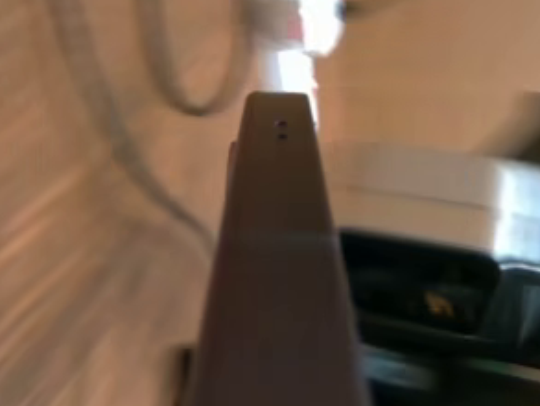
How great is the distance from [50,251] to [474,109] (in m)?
0.719

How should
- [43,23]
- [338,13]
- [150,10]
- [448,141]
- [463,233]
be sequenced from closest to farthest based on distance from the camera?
[463,233], [43,23], [150,10], [338,13], [448,141]

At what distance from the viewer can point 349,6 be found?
0.826 meters

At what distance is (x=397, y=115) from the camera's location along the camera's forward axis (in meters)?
0.883

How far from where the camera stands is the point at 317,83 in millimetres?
703

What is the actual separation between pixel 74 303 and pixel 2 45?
12.0 centimetres

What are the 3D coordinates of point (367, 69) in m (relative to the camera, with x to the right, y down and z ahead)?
(0.137, -0.189, 0.862)

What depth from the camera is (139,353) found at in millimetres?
336

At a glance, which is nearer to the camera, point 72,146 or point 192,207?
point 72,146

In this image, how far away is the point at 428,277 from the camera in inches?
5.65

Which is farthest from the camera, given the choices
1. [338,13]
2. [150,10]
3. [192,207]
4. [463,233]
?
[338,13]

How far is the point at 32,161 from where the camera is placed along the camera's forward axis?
24.1 centimetres

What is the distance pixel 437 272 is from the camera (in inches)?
5.49

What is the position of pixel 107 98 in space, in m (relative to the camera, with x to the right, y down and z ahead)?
(-0.080, -0.051, 0.290)

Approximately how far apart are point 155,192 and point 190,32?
0.107 metres

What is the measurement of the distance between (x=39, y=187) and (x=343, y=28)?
2.203 feet

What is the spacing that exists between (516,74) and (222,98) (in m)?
0.531

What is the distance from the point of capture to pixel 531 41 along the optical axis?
0.785 m

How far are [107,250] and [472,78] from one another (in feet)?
2.189

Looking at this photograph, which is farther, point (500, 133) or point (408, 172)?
point (500, 133)

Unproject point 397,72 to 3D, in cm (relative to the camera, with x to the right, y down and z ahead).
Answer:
(17.6, -18.1, 85.2)

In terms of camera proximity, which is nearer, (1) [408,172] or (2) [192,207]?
(1) [408,172]

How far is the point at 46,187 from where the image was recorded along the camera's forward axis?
251 millimetres
